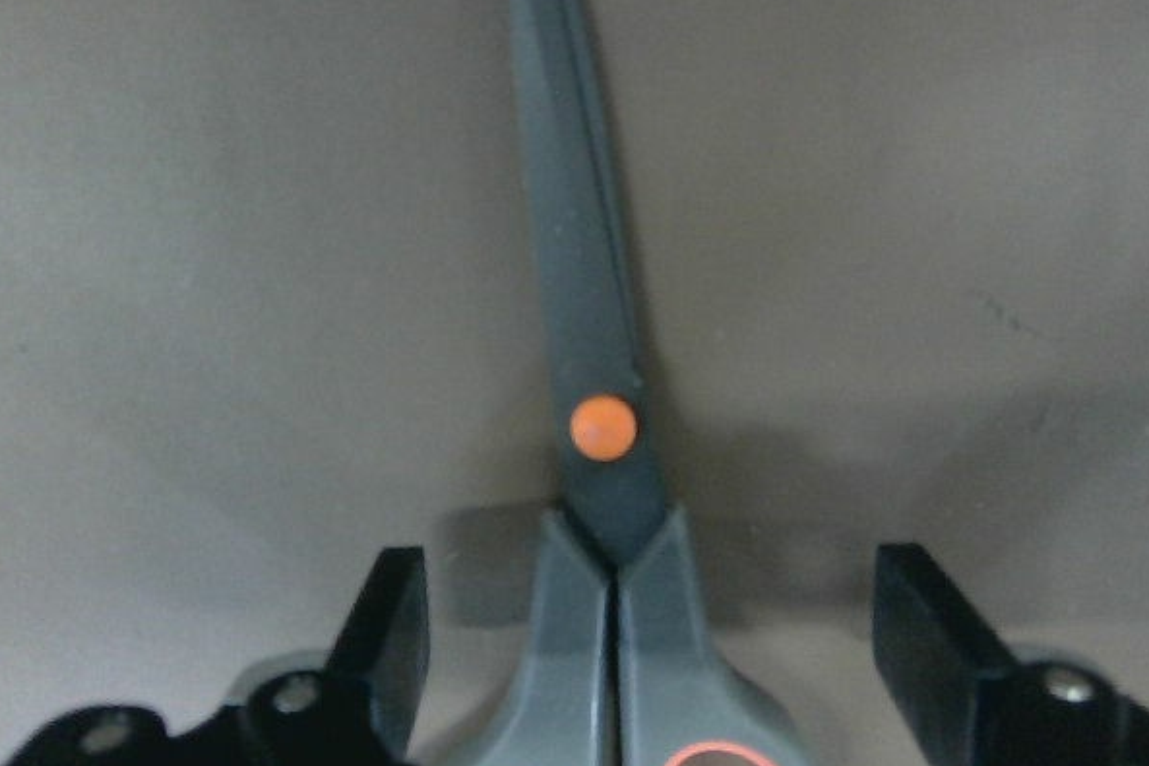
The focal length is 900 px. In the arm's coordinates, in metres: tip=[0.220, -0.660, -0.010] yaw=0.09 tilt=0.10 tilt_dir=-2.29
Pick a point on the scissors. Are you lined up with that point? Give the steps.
Scissors: pixel (621, 693)
Spot straight below the gripper: (646, 648)
Offset right in the picture ≈ -0.004 m
Offset up in the picture ≈ 0.001 m
Picture right, in the arm's axes = (cos(yaw), sin(yaw)) = (cos(0.09), sin(0.09)) = (0.996, 0.090)
Picture up, in the arm's axes = (-sin(yaw), cos(yaw)) = (-0.090, 0.996)
Move = offset right · picture right + offset up · picture up = -0.004 · (0.996, 0.090) + 0.001 · (-0.090, 0.996) = (-0.004, 0.001) m
Target = tip + move = (0.220, -0.660) + (-0.004, 0.001) = (0.216, -0.659) m
Length of the move = √((-0.004)² + 0.001²) = 0.004 m
Lined up (within 0.02 m)? 0.004 < 0.02, so yes
